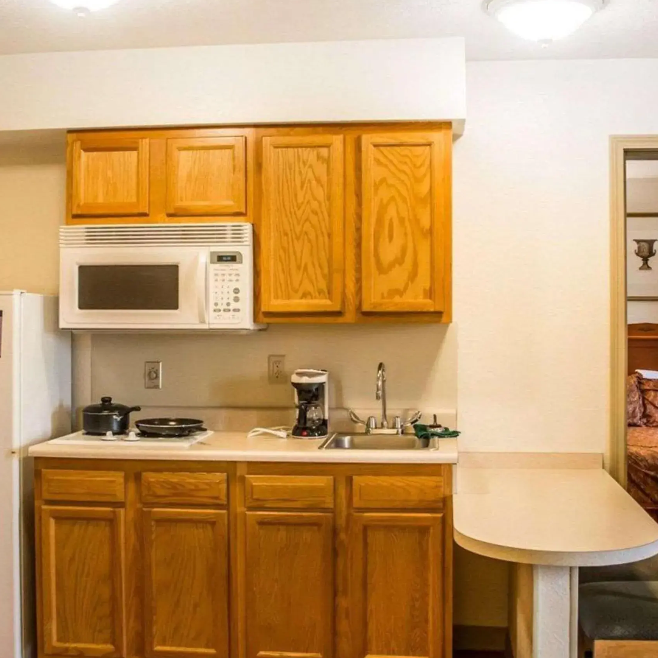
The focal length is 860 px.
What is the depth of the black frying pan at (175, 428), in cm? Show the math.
Endpoints: (135, 427), (205, 427)
True size: about 26.9 cm
Size in pixels = 205 - 135 = 70 px
Depth = focal length * true size / size in pixels = 860 * 26.9 / 70 = 330.5 cm
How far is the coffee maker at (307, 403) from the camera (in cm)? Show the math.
Endpoints: (309, 369), (309, 438)
True size: about 27.2 cm
Size in pixels = 438 - 369 = 69 px
Depth = focal length * true size / size in pixels = 860 * 27.2 / 69 = 339.0 cm
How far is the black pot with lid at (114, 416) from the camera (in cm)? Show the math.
Endpoints: (82, 410), (140, 410)
True size: about 22.7 cm
Size in pixels = 140 - 82 = 58 px
Depth = focal length * true size / size in pixels = 860 * 22.7 / 58 = 336.6 cm
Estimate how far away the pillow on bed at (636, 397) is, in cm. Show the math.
Endpoints: (635, 373), (635, 426)
True size: about 35.8 cm
Size in pixels = 426 - 373 = 53 px
Depth = focal length * true size / size in pixels = 860 * 35.8 / 53 = 580.9 cm
